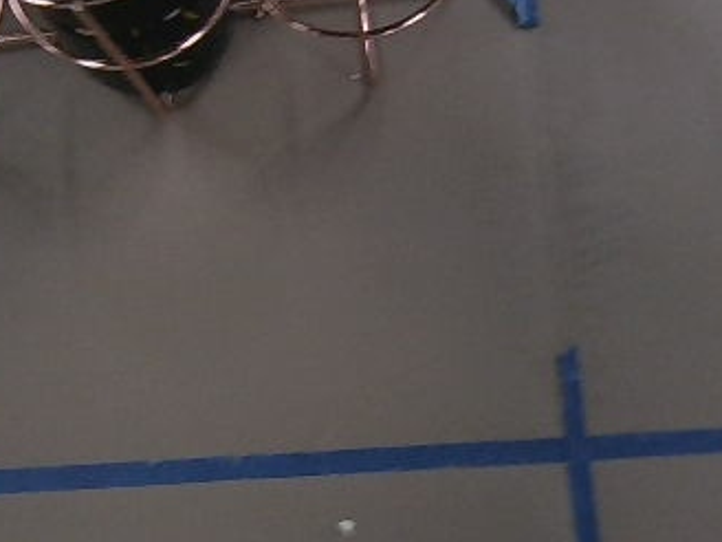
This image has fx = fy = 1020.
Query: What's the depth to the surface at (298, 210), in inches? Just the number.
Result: 16.5
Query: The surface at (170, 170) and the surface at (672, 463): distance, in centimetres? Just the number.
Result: 23.2
